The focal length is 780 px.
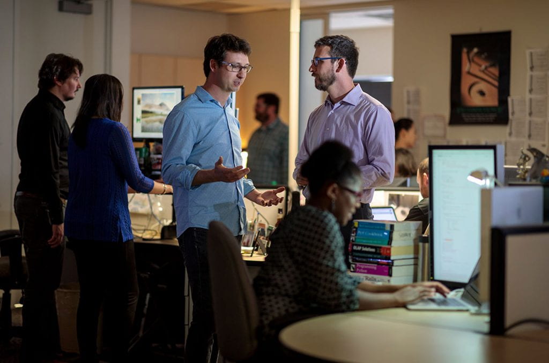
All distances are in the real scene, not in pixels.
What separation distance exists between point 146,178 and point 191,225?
0.72 meters

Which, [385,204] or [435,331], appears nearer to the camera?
[435,331]

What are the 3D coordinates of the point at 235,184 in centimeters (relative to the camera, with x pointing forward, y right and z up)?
(335, -17, -1)

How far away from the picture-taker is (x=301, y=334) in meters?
2.10

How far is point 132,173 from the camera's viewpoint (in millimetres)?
3713

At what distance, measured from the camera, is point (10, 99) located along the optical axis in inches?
248

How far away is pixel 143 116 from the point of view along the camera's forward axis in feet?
16.9

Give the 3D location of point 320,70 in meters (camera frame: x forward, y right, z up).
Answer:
(3.46, 0.21, 0.49)

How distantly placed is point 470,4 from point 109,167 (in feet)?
16.6

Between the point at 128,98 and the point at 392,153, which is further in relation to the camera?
the point at 128,98

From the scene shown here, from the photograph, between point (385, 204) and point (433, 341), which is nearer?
point (433, 341)

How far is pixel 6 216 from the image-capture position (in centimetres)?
637

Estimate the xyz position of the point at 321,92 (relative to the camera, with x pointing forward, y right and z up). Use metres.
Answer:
(8.59, 0.52, 0.99)

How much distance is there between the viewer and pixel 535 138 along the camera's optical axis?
7.20 meters

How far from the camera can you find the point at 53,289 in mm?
4234

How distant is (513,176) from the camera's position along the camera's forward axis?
3705 mm

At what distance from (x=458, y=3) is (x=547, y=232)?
5.93 m

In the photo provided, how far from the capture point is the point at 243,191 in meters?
3.54

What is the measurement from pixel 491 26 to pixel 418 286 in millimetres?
5541

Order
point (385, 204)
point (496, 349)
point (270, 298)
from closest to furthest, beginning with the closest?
1. point (496, 349)
2. point (270, 298)
3. point (385, 204)

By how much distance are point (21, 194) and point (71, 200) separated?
1.91ft

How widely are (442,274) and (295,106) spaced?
94.3 inches

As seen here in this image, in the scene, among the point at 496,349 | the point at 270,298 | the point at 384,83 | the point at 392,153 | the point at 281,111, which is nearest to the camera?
the point at 496,349
